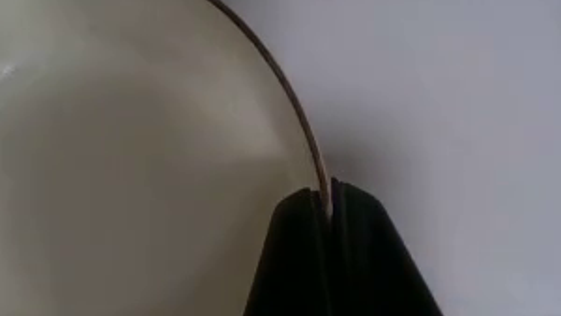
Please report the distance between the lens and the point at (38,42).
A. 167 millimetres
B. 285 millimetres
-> A. 167 millimetres
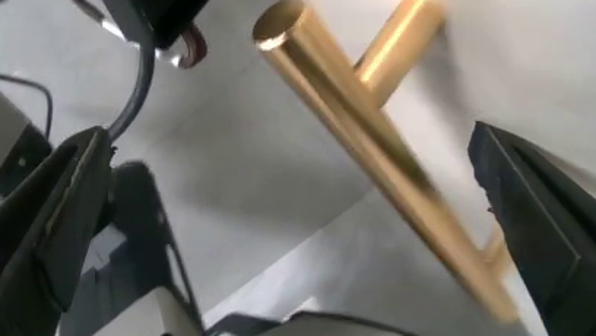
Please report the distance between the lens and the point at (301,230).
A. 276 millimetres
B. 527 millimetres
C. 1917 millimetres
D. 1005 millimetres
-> D. 1005 millimetres
